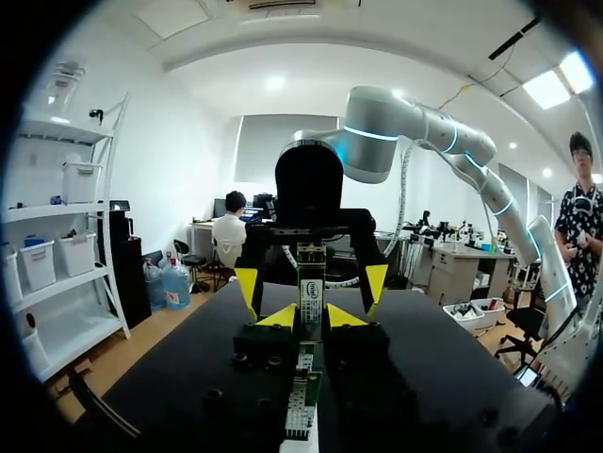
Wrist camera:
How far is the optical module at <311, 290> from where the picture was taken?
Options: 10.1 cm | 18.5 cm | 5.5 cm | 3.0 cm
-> 10.1 cm
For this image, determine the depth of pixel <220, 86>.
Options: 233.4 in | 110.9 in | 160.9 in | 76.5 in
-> 76.5 in
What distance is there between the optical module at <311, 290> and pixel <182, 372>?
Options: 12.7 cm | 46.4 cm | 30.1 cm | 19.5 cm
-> 30.1 cm
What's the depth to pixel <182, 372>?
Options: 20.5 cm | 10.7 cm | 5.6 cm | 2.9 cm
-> 20.5 cm
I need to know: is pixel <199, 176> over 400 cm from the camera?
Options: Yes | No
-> No
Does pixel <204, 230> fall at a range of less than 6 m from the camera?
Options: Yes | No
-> Yes
